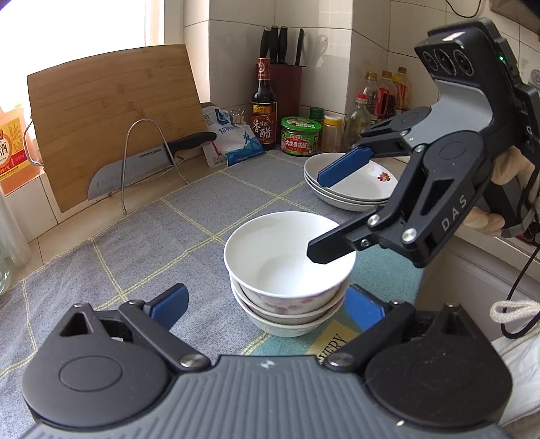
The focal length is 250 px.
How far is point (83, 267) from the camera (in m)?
0.28
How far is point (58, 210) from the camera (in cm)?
35.7
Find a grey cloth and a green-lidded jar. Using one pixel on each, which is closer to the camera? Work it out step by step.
Grey cloth: at (173, 239), depth ≈ 34.1 cm
Green-lidded jar: at (300, 133), depth ≈ 56.6 cm
Compare the depths: 34.1 < 56.6
Answer: grey cloth
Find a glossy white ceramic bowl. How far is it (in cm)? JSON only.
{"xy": [278, 330], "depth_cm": 19.8}
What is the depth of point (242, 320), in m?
0.24
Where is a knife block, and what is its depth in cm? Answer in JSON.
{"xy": [286, 76], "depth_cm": 57.2}
